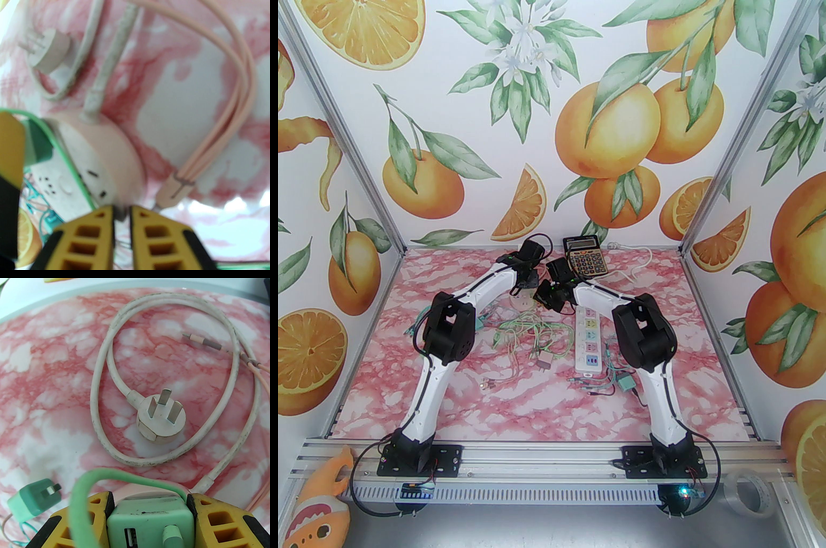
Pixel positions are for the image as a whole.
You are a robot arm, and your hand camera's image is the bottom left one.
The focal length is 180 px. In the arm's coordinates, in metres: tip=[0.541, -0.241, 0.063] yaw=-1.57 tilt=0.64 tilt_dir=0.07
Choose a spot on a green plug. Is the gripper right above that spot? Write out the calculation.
Green plug: at (145, 518)
Spot straight below the gripper: (141, 495)
Gap right in the picture ≈ 0.003 m
Gap up in the picture ≈ 0.000 m
Picture right, in the arm's axes = (cos(yaw), sin(yaw)) = (cos(-1.57), sin(-1.57)) = (0.001, -1.000)
Picture up, in the arm's axes = (-sin(yaw), cos(yaw)) = (1.000, 0.001)
Move = gap right · picture right + gap up · picture up = 0.003 · (0.001, -1.000) + 0.000 · (1.000, 0.001) = (0.000, -0.003) m
Target = tip + move = (0.541, -0.241) + (0.000, -0.003) = (0.541, -0.244) m
Distance to move = √(0.000² + (-0.003)²) = 0.003 m
Lined up (within 0.02 m)? 0.003 < 0.02, so yes
